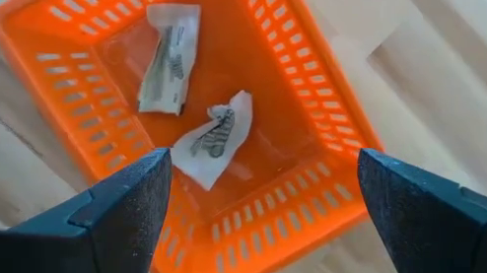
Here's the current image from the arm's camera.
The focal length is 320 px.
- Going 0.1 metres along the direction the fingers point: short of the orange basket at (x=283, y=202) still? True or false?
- false
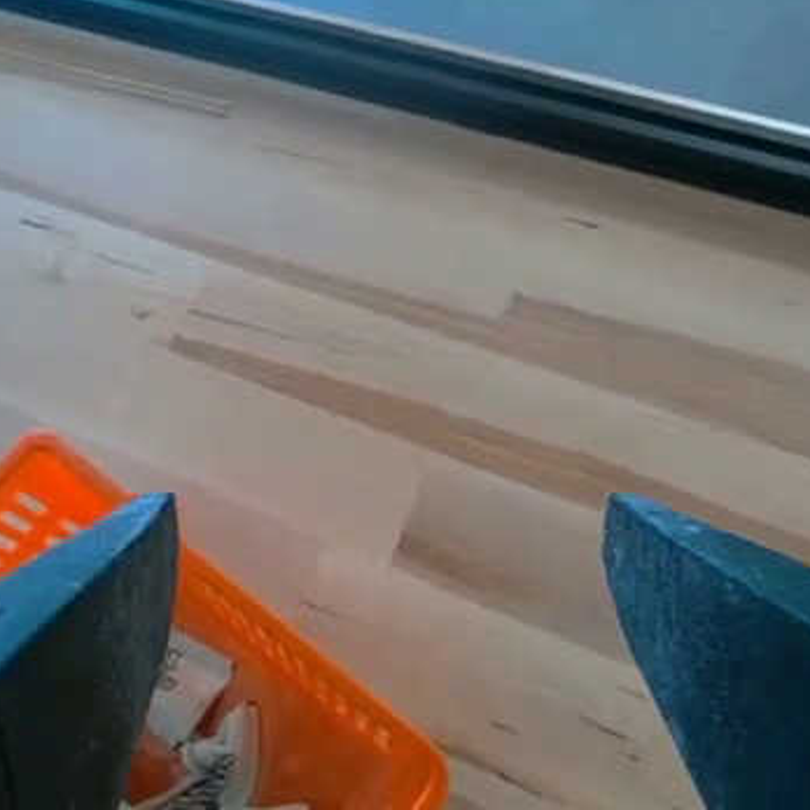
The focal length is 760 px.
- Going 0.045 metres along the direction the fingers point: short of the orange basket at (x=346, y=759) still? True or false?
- true
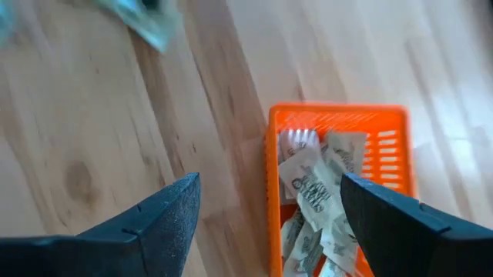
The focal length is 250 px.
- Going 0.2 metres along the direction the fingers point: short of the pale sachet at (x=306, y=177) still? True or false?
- false
